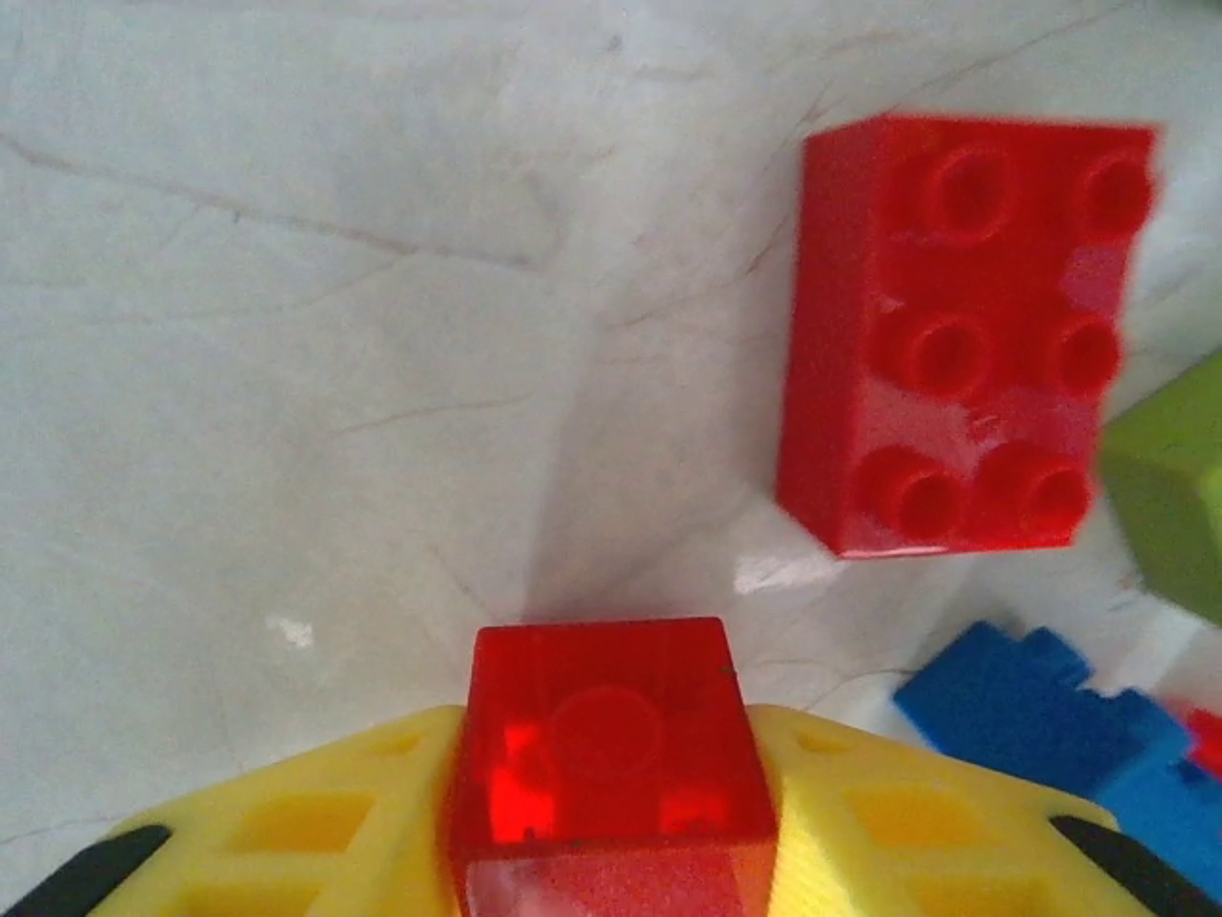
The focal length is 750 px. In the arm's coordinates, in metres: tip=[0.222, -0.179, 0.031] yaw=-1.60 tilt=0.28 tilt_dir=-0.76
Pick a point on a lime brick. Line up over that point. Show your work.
Lime brick: pixel (1169, 507)
Spot straight below the gripper: (606, 744)
Offset right in the picture ≈ 0.077 m
Offset up in the picture ≈ 0.026 m
Picture right, in the arm's axes = (cos(yaw), sin(yaw)) = (cos(-1.60), sin(-1.60)) = (-0.029, -1.000)
Picture up, in the arm's axes = (-sin(yaw), cos(yaw)) = (1.000, -0.029)
Move = offset right * picture right + offset up * picture up = 0.077 * (-0.029, -1.000) + 0.026 * (1.000, -0.029) = (0.024, -0.078) m
New position = tip + move = (0.222, -0.179) + (0.024, -0.078) = (0.246, -0.257) m
Length of the move = sqrt(0.024^2 + (-0.078)^2) = 0.082 m
Lined up to begin with (within 0.02 m)? 0.082 >= 0.02, so no
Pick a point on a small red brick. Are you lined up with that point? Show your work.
Small red brick: pixel (608, 736)
Spot straight below the gripper: (606, 744)
Offset right in the picture ≈ -0.002 m
Offset up in the picture ≈ 0.011 m
Picture right, in the arm's axes = (cos(yaw), sin(yaw)) = (cos(-1.60), sin(-1.60)) = (-0.029, -1.000)
Picture up, in the arm's axes = (-sin(yaw), cos(yaw)) = (1.000, -0.029)
Move = offset right * picture right + offset up * picture up = -0.002 * (-0.029, -1.000) + 0.011 * (1.000, -0.029) = (0.011, 0.002) m
New position = tip + move = (0.222, -0.179) + (0.011, 0.002) = (0.233, -0.177) m
Length of the move = sqrt(0.011^2 + 0.002^2) = 0.011 m
Lined up (within 0.02 m)? 0.011 < 0.02, so yes
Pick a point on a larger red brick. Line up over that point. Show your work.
Larger red brick: pixel (965, 335)
Spot straight below the gripper: (606, 744)
Offset right in the picture ≈ 0.036 m
Offset up in the picture ≈ 0.050 m
Picture right, in the arm's axes = (cos(yaw), sin(yaw)) = (cos(-1.60), sin(-1.60)) = (-0.029, -1.000)
Picture up, in the arm's axes = (-sin(yaw), cos(yaw)) = (1.000, -0.029)
Move = offset right * picture right + offset up * picture up = 0.036 * (-0.029, -1.000) + 0.050 * (1.000, -0.029) = (0.049, -0.037) m
New position = tip + move = (0.222, -0.179) + (0.049, -0.037) = (0.271, -0.216) m
Length of the move = sqrt(0.049^2 + (-0.037)^2) = 0.061 m
Lined up to begin with (within 0.02 m)? 0.061 >= 0.02, so no
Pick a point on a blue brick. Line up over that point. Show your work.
Blue brick: pixel (1041, 717)
Spot straight below the gripper: (606, 744)
Offset right in the picture ≈ 0.057 m
Offset up in the picture ≈ 0.000 m
Picture right, in the arm's axes = (cos(yaw), sin(yaw)) = (cos(-1.60), sin(-1.60)) = (-0.029, -1.000)
Picture up, in the arm's axes = (-sin(yaw), cos(yaw)) = (1.000, -0.029)
Move = offset right * picture right + offset up * picture up = 0.057 * (-0.029, -1.000) + 0.000 * (1.000, -0.029) = (-0.002, -0.057) m
New position = tip + move = (0.222, -0.179) + (-0.002, -0.057) = (0.220, -0.236) m
Length of the move = sqrt((-0.002)^2 + (-0.057)^2) = 0.057 m
Lined up to begin with (within 0.02 m)? 0.057 >= 0.02, so no
